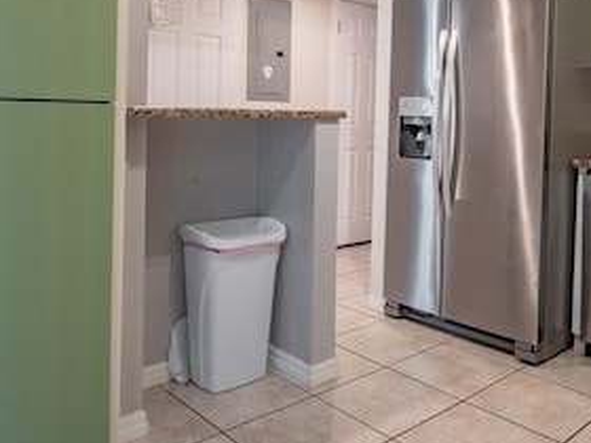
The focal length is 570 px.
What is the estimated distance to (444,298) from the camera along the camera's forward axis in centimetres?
293

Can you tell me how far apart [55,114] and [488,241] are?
1944 mm

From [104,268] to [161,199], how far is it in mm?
681

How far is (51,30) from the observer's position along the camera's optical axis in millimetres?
1545

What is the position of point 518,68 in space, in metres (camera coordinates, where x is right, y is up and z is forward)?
(1.02, 0.70, 2.42)

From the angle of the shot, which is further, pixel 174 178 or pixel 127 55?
pixel 174 178

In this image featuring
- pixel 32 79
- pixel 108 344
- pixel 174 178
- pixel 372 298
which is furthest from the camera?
pixel 372 298

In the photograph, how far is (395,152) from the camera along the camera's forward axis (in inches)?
120

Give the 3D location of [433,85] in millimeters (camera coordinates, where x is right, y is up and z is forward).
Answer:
(711, 701, 2775)

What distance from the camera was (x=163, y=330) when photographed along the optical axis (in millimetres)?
2493

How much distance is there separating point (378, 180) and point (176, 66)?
1.99 m

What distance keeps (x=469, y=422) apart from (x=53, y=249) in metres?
1.53

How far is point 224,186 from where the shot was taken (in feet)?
8.43

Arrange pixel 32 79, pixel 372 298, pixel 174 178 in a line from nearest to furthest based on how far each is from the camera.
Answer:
pixel 32 79 < pixel 174 178 < pixel 372 298

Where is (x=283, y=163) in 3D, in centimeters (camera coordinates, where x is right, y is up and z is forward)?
(-4, 27, 247)

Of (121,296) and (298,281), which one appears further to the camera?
(298,281)

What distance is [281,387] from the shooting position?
2.47 metres

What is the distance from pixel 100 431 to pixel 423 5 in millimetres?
2282

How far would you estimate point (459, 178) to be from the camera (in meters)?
2.74

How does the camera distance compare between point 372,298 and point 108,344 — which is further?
point 372,298

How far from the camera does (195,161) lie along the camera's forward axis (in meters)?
2.47

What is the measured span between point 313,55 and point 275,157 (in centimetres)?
259

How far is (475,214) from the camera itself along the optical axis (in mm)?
2705
